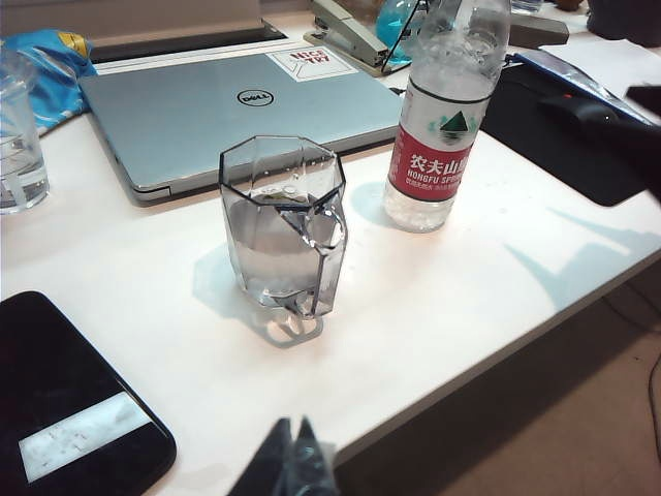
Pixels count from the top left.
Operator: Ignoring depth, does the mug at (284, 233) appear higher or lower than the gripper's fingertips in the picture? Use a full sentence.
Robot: In the picture, the mug at (284, 233) appears higher than the gripper's fingertips.
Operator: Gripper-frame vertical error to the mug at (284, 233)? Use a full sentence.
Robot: The up/down move of the end effector in its own frame that lines it up with the mug at (284, 233) is 4.6 cm down.
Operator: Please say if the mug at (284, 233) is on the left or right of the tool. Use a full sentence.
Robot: The lateral correction needed for the mug at (284, 233) is to the left.
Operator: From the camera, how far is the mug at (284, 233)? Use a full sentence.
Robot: The z-distance from the camera to the mug at (284, 233) is 27.7 cm.
